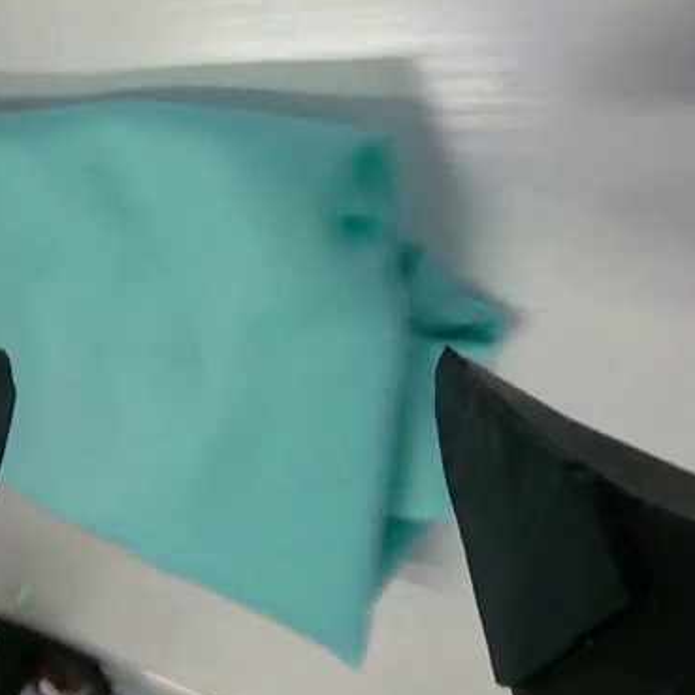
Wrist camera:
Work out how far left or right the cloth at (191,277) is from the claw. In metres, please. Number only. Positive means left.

+0.013

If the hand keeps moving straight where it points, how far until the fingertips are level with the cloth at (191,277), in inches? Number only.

2.7

